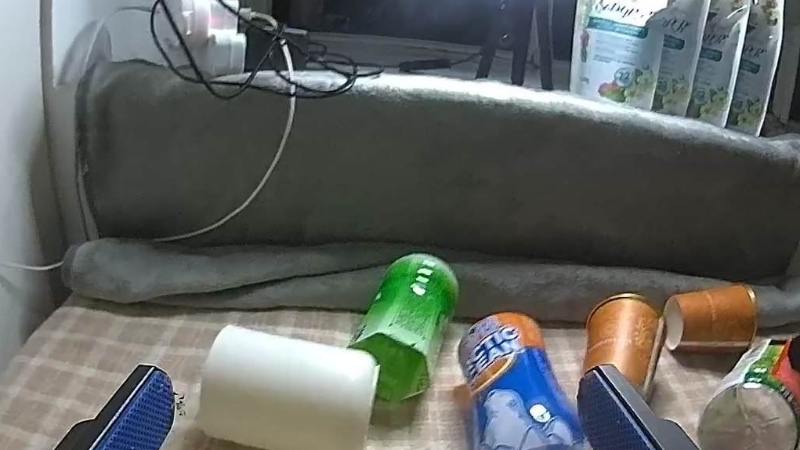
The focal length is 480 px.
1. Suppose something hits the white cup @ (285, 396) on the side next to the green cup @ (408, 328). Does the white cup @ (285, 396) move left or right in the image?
left
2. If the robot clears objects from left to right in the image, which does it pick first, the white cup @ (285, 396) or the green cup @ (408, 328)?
the white cup
